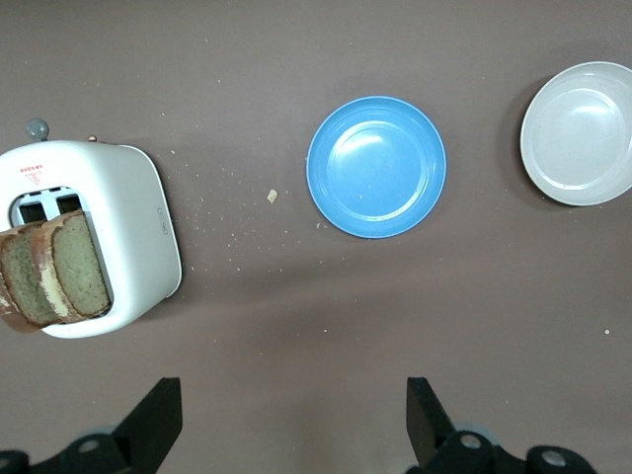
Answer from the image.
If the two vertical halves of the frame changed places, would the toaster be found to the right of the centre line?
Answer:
yes
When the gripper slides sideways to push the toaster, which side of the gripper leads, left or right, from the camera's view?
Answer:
left
